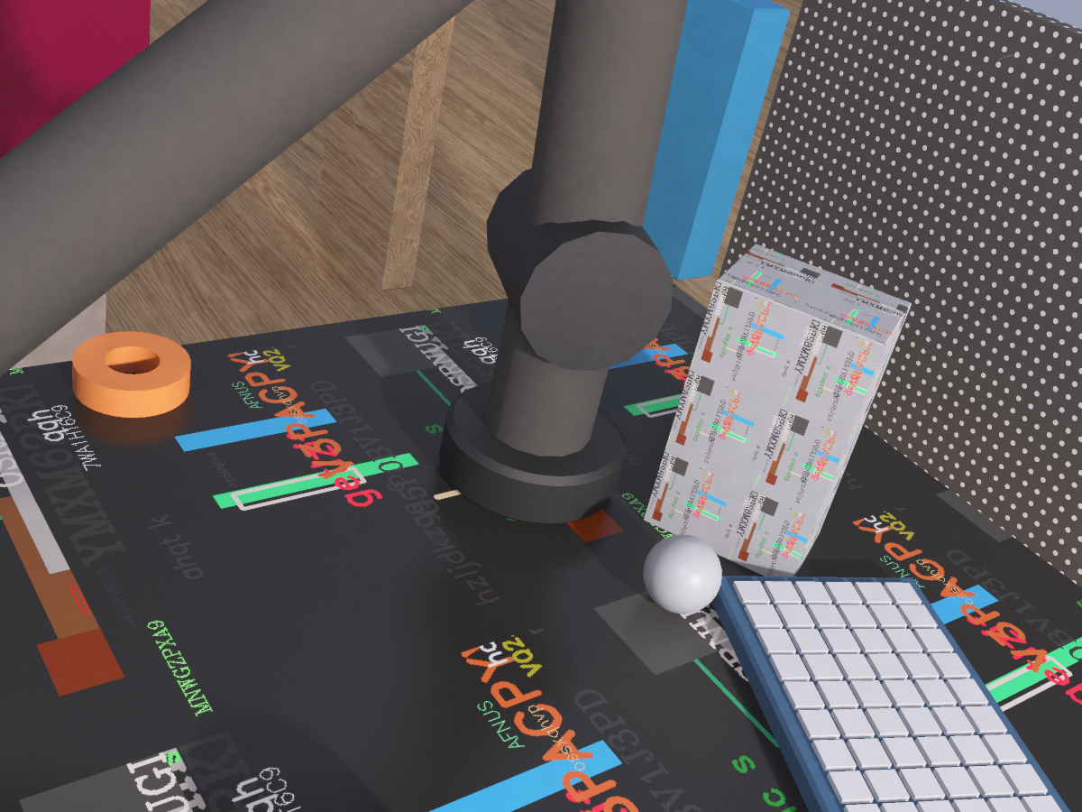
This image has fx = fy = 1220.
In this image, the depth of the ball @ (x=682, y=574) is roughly 64.6 centimeters.
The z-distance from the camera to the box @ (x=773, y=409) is 66.8 centimeters.
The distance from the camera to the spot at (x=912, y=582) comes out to 71.5 centimeters.
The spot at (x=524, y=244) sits 64.5 centimeters from the camera.
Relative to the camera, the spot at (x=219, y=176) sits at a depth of 49.1 centimeters.
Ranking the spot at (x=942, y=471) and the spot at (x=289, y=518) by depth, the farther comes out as the spot at (x=942, y=471).
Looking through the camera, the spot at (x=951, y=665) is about 65.4 centimeters away.
